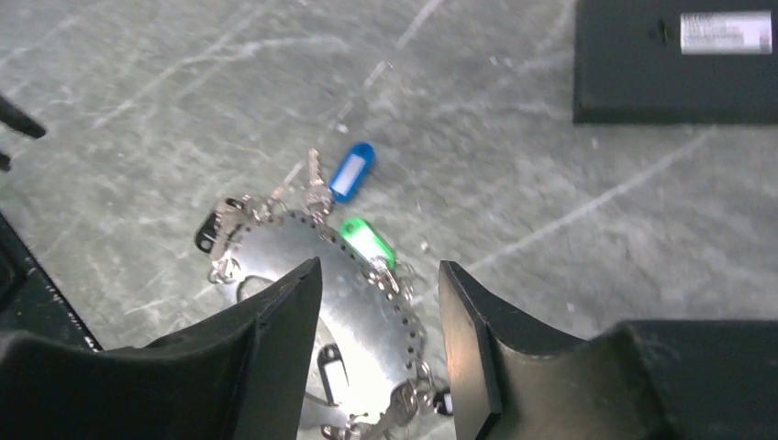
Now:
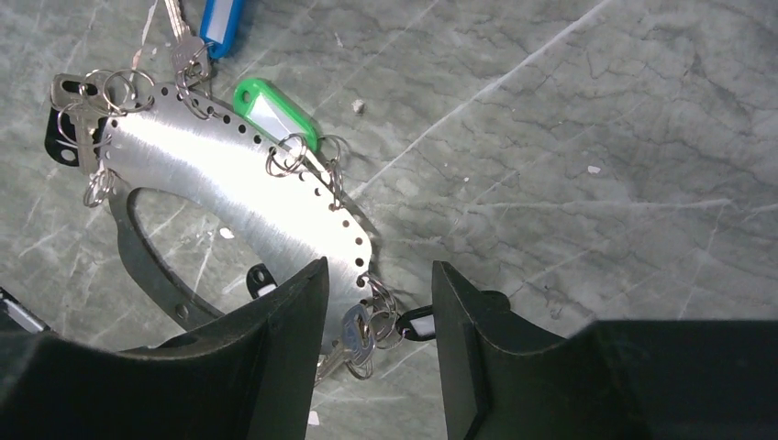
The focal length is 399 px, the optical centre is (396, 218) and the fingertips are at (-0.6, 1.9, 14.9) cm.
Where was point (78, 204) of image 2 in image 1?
[195, 280]
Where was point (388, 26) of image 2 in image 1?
[451, 203]
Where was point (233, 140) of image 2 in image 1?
[335, 254]
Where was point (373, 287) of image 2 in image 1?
[417, 370]
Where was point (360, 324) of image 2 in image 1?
[405, 395]
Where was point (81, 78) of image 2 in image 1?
[237, 198]
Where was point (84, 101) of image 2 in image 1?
[235, 212]
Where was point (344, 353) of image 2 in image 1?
[387, 421]
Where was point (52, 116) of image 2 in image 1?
[211, 218]
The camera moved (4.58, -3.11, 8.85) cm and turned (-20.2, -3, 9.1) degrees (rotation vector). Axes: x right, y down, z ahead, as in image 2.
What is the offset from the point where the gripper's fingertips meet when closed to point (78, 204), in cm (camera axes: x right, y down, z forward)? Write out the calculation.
Match in image 1: (195, 280)
Lens distortion: small
Without the rotation = (195, 280) rotated by (20.2, 3, -9.1) degrees = (222, 167)
Parallax in x = 222 - 78 = 144 px
Pixels from centre = 222 - 396 = -174 px
Depth = (focal length * move right - pixels from centre * move ahead) / parallax = (399 * 4.58 - (-174) * 8.85) / 144 = (1827.42 - (-1539.9)) / 144 = 3367.32 / 144 = 23.4 cm
Right of the camera: about -18.9 cm
Down from the camera: about -0.8 cm
Offset = (right, down, depth) - fingertips = (-18.9, -0.8, 23.4) - (-0.6, 1.9, 14.9) = (-18.3, -2.7, 8.5) cm
Between the fingers? no
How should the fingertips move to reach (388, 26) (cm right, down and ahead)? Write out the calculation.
Match in image 1: (451, 203)
Lens distortion: small
Without the rotation = (451, 203) rotated by (20.2, 3, -9.1) degrees = (463, 42)
Parallax in x = 463 - 388 = 75 px
Pixels from centre = 463 - 396 = 67 px
Depth = (focal length * move right - pixels from centre * move ahead) / parallax = (399 * 4.58 - 67 * 8.85) / 75 = (1827.42 - 592.95) / 75 = 1234.47 / 75 = 16.5 cm
Right of the camera = (x - centre x) * depth / focal length = (388 - 396) * 16.5 / 399 = -0.3 cm
Down from the camera = (y - centre y) * depth / focal length = (26 - 218) * 16.5 / 399 = -7.9 cm
Offset = (right, down, depth) - fingertips = (-0.3, -7.9, 16.5) - (-0.6, 1.9, 14.9) = (0.3, -9.8, 1.6) cm
Between the fingers? no
